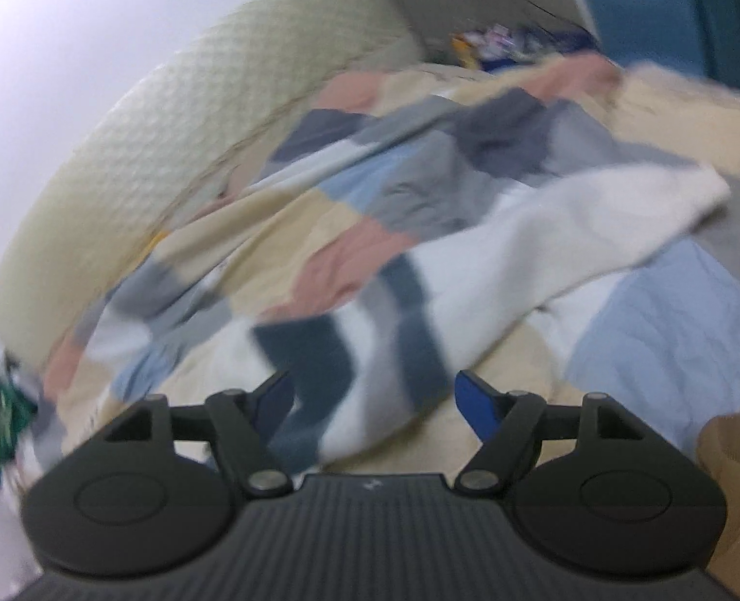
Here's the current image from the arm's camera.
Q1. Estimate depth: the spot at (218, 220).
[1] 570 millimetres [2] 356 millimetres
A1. [1] 570 millimetres

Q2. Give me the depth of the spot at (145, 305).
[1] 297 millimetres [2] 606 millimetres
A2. [2] 606 millimetres

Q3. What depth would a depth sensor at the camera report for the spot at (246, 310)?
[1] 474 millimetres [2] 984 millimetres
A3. [1] 474 millimetres

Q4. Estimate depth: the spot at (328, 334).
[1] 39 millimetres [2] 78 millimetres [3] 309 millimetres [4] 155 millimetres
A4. [3] 309 millimetres

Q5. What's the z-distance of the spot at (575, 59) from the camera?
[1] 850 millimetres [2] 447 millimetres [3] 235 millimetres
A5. [2] 447 millimetres

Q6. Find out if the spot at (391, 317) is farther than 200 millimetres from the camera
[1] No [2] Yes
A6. [2] Yes

